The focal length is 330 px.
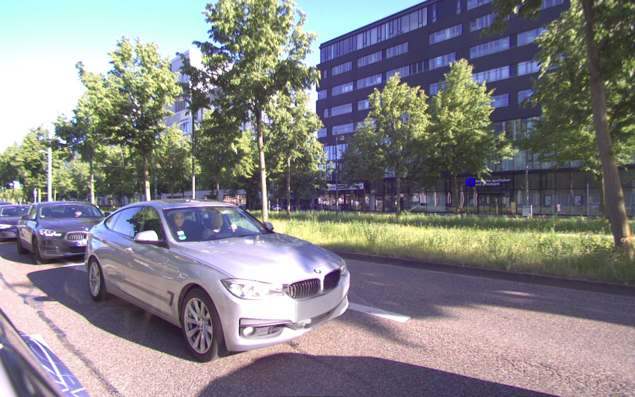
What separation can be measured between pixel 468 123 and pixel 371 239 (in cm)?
2635

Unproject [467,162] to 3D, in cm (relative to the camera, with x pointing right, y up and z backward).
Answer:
(1320, 284, -2807)

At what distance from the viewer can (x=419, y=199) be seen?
161ft

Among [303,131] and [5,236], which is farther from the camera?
[303,131]

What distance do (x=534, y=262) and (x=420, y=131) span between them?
16309mm

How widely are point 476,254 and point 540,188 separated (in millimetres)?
37391

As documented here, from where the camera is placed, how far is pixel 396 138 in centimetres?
2070

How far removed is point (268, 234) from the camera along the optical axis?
4.40 metres

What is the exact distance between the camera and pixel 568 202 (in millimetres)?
35242

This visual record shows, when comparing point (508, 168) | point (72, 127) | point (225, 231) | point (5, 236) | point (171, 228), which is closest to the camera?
point (171, 228)

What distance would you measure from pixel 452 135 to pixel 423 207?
20434 millimetres

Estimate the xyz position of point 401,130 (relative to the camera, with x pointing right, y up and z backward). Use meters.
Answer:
(5.32, 3.91, -19.77)

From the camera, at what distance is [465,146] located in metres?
27.7

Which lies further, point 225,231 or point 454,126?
point 454,126

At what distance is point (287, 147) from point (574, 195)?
3111cm

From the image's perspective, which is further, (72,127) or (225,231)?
(72,127)

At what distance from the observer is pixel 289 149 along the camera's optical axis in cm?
2631

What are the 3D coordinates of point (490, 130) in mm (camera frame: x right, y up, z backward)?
(15167, 5544, -28055)

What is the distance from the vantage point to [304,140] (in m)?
28.9

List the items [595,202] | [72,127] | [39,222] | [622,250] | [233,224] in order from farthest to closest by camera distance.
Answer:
[595,202]
[72,127]
[39,222]
[622,250]
[233,224]

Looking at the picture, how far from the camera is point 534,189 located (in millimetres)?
37000

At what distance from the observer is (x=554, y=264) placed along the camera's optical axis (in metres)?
5.80

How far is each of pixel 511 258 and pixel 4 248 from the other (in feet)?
48.7
